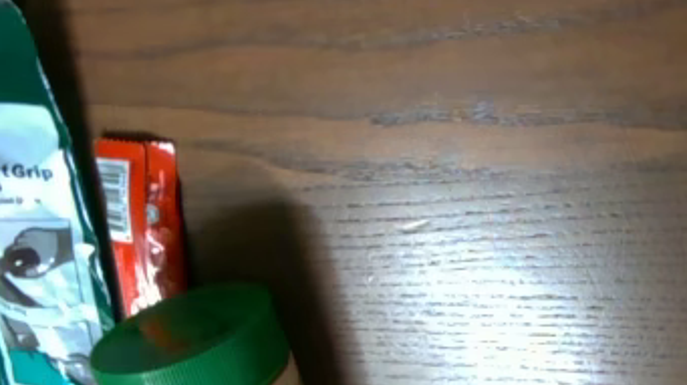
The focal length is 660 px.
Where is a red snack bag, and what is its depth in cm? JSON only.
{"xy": [135, 162], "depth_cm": 25.3}
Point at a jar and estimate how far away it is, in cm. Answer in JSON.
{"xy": [194, 363], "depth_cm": 21.1}
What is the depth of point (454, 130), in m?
0.22
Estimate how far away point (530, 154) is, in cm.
21.4
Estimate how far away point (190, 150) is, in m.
0.25
